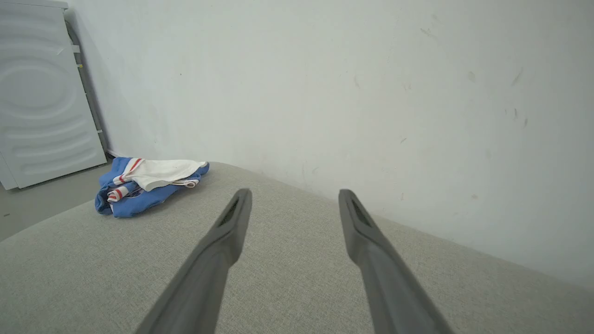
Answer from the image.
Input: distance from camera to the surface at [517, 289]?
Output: 26.5 centimeters
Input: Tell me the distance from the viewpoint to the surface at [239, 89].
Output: 67.1 centimeters
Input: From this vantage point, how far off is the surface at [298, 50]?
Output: 52.5 centimeters
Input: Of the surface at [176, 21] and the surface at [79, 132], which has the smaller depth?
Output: the surface at [176, 21]
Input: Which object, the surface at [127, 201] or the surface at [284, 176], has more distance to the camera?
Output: the surface at [284, 176]
